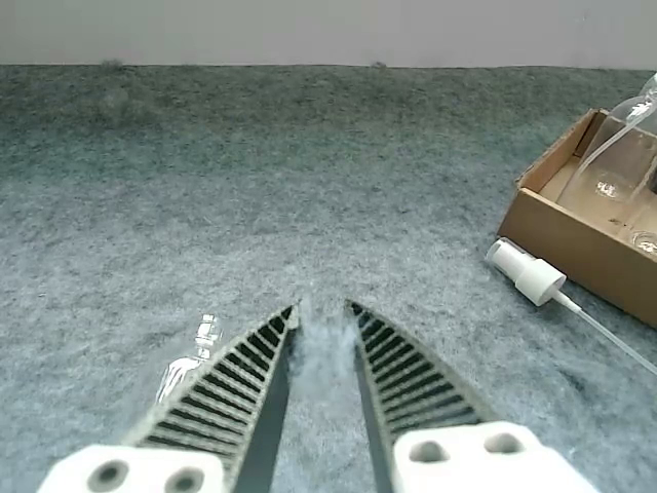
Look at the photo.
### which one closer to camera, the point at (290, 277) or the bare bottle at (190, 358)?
Of the bare bottle at (190, 358) and the point at (290, 277), the one nearer the lens is the bare bottle at (190, 358).

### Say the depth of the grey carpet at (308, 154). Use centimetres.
The z-distance from the camera to the grey carpet at (308, 154) is 38 cm.

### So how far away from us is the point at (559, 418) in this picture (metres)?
The estimated depth of the point at (559, 418) from the camera is 0.23 m.

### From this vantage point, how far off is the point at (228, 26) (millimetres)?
The point at (228, 26) sits 425 mm from the camera.

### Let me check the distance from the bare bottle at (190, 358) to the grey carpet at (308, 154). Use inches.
The direct distance between the bare bottle at (190, 358) and the grey carpet at (308, 154) works out to 8 in.

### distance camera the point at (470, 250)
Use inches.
Looking through the camera, the point at (470, 250) is about 12 in away.

